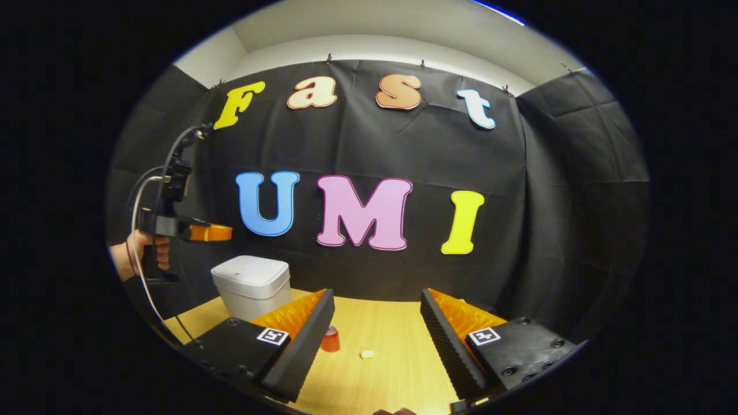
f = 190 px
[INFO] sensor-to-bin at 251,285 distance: 0.359 meters.
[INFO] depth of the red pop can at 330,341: 0.383 meters.
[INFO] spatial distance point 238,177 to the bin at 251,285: 0.590 meters.
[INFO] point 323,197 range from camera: 0.703 meters.
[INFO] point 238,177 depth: 0.679 meters.
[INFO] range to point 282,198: 0.698 meters.
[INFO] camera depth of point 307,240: 0.731 meters.
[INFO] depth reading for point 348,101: 0.650 meters.
